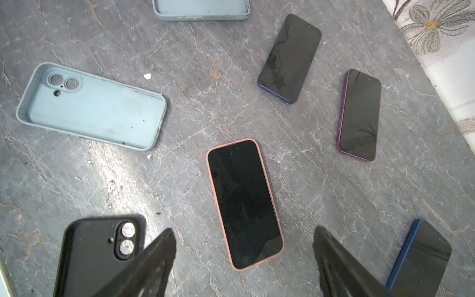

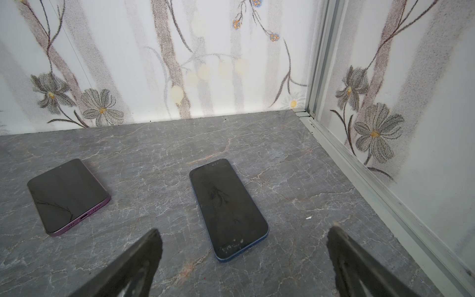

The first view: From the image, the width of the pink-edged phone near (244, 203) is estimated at 7 centimetres.
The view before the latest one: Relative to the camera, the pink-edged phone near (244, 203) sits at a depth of 23 centimetres.
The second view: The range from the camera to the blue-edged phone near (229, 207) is 23 centimetres.
